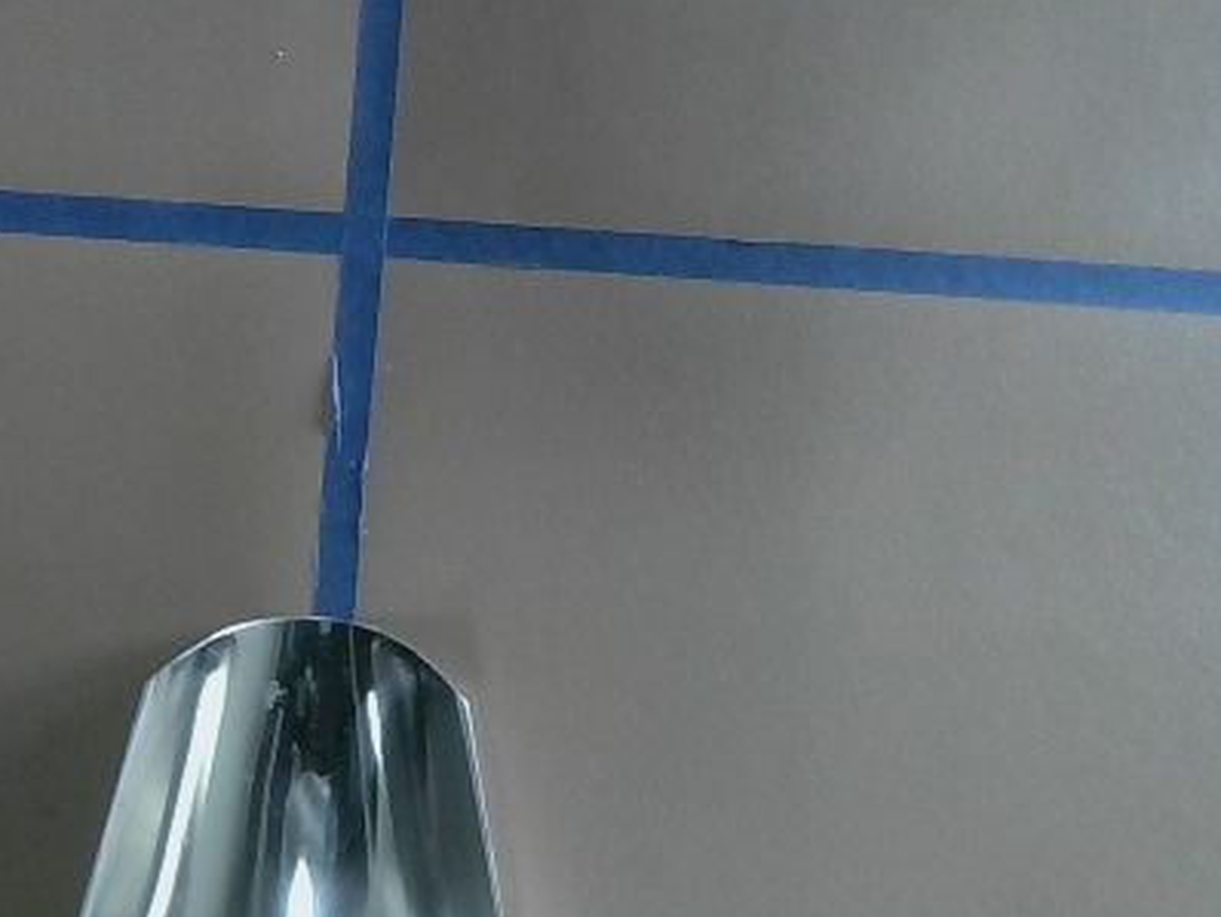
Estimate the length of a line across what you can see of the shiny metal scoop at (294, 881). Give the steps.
True size ≈ 8.7 cm
Endpoints: (90, 881), (495, 881)
Size in pixels = 495 - 90 = 405 px
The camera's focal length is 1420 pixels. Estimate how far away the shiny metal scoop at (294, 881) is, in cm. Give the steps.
Distance = focal length × true size / size in pixels = 1420 × 8.7 / 405 = 30.5 cm
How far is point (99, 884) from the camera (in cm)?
30.0
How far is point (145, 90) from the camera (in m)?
0.335
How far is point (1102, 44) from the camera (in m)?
0.332
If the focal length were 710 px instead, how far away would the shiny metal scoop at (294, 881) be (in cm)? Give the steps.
Distance = focal length × true size / size in pixels = 710 × 8.7 / 405 = 15.3 cm
